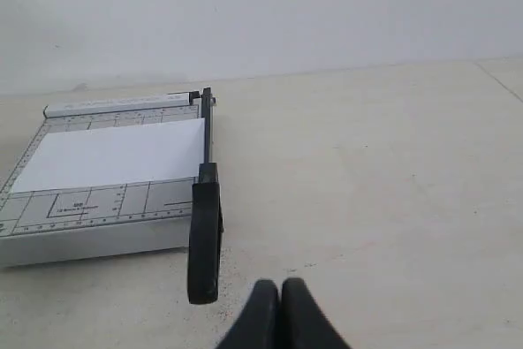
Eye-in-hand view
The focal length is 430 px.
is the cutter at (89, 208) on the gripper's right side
Nope.
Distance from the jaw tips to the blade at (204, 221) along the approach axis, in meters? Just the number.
0.167
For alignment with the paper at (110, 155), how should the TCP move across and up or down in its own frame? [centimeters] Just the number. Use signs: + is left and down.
[+16.1, +4.0]
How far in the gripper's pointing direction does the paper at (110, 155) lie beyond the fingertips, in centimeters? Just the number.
31.0
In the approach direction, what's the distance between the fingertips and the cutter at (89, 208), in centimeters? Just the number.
23.1
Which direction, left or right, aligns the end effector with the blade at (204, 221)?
left
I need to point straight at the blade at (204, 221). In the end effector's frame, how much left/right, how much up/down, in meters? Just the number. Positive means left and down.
[+0.049, +0.047]
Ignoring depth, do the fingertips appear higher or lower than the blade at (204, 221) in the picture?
Lower.
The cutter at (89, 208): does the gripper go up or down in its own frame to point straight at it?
down
